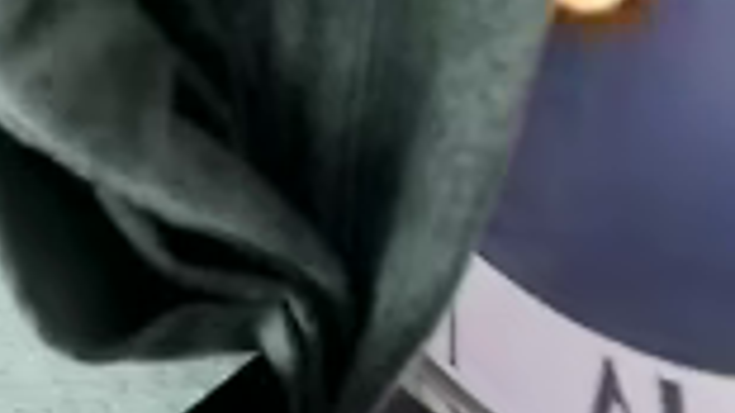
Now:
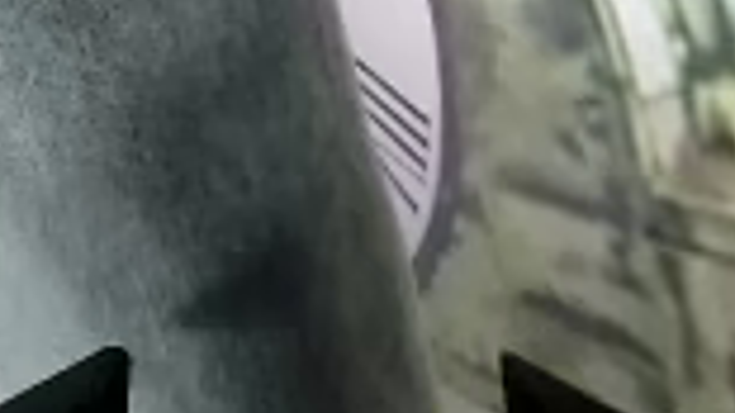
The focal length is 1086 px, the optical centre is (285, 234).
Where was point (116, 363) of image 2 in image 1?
on the gripper
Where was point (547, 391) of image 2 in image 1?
on the gripper
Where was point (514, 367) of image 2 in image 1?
on the gripper
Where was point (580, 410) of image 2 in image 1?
on the gripper
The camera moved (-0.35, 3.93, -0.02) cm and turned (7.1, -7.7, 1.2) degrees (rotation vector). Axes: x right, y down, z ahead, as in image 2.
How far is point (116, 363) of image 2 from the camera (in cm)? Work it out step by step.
In image 1: it moves with the camera, so can't triangulate
Depth by eye ≈ 15.8 cm
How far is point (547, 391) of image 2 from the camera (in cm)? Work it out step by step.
In image 1: it moves with the camera, so can't triangulate
Depth by eye ≈ 14.6 cm
